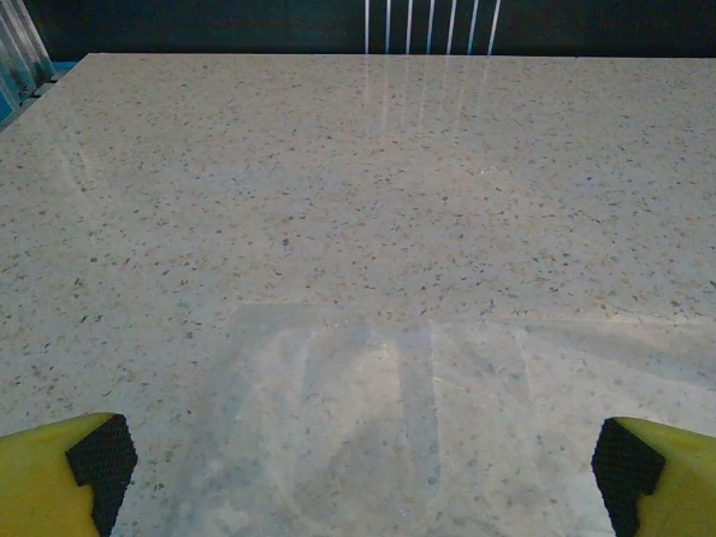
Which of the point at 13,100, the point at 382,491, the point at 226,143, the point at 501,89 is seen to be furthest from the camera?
the point at 13,100

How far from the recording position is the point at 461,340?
0.665 feet

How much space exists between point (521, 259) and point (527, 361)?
0.200 feet

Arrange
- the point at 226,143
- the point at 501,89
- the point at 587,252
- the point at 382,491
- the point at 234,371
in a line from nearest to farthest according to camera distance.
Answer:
the point at 382,491
the point at 234,371
the point at 587,252
the point at 226,143
the point at 501,89

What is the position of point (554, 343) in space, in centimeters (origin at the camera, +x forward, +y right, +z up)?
(20.1, 8.4, -3.2)

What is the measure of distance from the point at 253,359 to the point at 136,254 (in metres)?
0.10

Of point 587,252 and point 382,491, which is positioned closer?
point 382,491

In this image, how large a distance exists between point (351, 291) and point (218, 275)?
6.7cm

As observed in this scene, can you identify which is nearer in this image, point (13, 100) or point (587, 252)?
point (587, 252)

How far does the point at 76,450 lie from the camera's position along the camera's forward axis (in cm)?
7.8

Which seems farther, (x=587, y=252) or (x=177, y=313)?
(x=587, y=252)

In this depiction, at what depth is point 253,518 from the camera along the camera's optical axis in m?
0.15

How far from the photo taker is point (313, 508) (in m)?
0.16

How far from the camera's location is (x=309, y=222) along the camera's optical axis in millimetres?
257

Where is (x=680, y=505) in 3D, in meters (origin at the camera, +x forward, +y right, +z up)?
(0.070, 0.048, -0.035)

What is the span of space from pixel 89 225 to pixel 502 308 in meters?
0.22

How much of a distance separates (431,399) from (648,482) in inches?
4.30

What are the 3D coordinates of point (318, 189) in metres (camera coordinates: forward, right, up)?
(0.277, -0.024, 0.047)

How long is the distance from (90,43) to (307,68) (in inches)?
8.37

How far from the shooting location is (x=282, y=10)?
40.4 centimetres

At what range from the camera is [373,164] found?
0.30 metres

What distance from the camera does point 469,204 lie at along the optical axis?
0.877 feet

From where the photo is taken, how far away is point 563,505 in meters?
0.16
